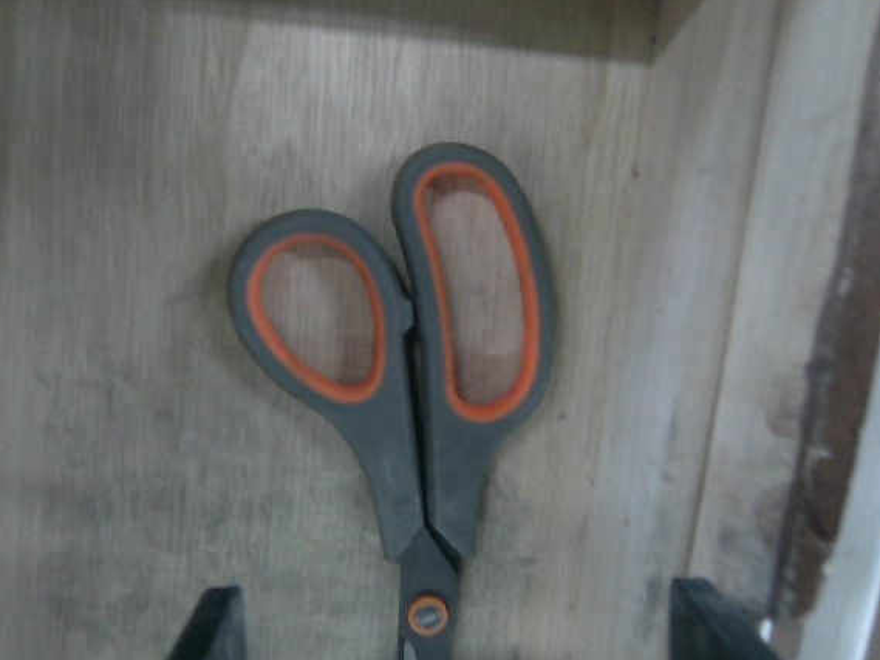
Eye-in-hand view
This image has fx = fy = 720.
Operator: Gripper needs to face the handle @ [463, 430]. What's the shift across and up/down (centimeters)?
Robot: right: 0.4 cm, then up: 3.4 cm
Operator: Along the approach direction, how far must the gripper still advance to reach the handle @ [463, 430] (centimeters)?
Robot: 2.2 cm
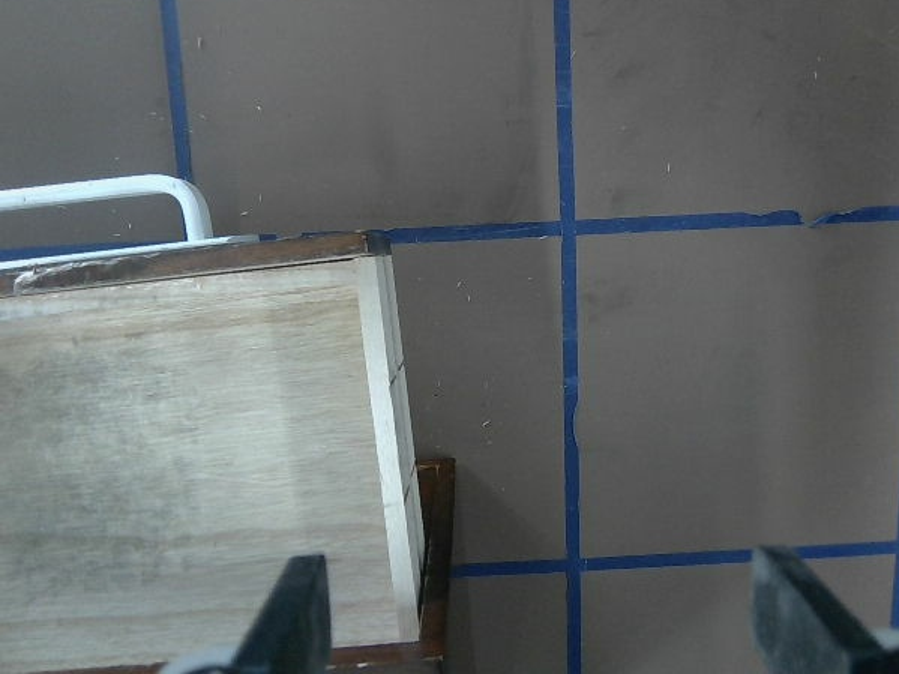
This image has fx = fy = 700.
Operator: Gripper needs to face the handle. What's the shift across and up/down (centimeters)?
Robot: left: 15.8 cm, then up: 9.9 cm
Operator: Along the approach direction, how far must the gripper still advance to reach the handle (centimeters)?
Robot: 14.9 cm
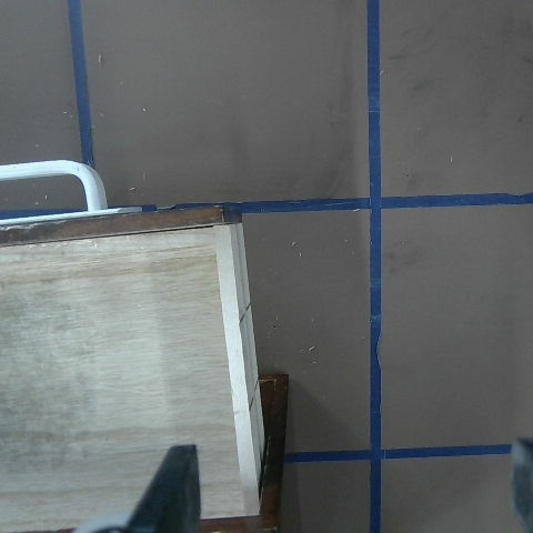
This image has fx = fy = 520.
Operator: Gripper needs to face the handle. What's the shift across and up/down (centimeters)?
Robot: left: 16.8 cm, then up: 10.0 cm
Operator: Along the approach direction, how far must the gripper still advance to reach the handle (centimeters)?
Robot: 14.1 cm
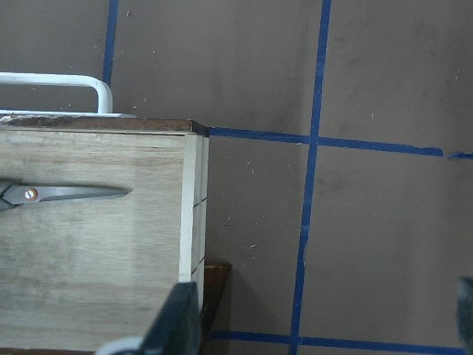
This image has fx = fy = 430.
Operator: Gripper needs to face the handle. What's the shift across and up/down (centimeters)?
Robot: left: 24.3 cm, then up: 8.6 cm
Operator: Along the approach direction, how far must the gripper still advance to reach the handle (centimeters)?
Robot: 18.5 cm
